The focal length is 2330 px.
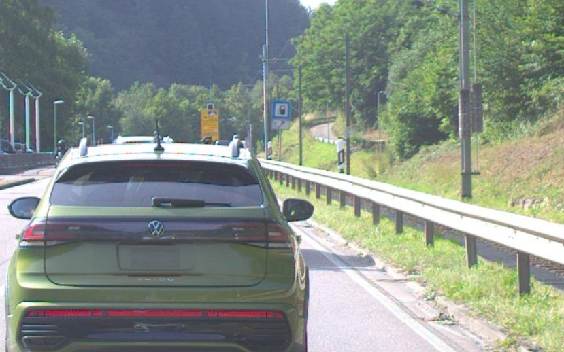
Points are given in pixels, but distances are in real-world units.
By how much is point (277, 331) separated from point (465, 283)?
1060 cm

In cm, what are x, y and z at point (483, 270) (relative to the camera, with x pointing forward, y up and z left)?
(2463, -98, -211)

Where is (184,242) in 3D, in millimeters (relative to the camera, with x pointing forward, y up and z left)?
(12001, -344, 504)

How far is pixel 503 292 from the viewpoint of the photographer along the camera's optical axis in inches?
843

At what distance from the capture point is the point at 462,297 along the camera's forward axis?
71.1 ft

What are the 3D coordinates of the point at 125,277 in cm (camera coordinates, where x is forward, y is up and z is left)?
(1218, -53, 82)

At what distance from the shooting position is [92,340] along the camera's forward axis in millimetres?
12178

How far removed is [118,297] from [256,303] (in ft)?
2.38

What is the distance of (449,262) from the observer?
26.6 metres

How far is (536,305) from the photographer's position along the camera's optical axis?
1928 centimetres

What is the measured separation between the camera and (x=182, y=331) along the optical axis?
12048mm

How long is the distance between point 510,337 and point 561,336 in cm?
140

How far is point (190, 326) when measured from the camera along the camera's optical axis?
12.2 m

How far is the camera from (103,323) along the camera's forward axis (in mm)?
12160

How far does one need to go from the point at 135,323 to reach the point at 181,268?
1.25ft

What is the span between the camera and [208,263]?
40.4 feet
